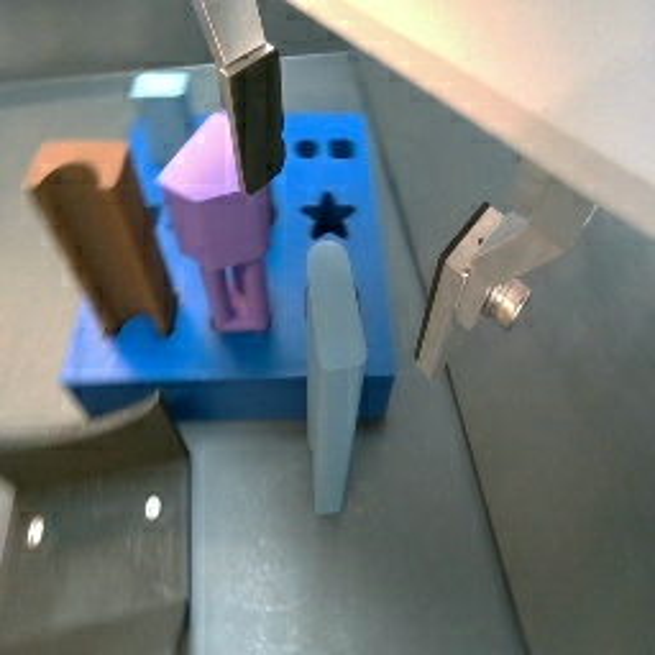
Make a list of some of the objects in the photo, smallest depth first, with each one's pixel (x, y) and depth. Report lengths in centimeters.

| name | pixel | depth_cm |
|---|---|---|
| light blue block | [336, 339] | 16.4 |
| purple block | [226, 228] | 21.4 |
| brown block | [88, 195] | 22.3 |
| light blue block | [162, 98] | 32.6 |
| blue board with holes | [326, 185] | 35.5 |

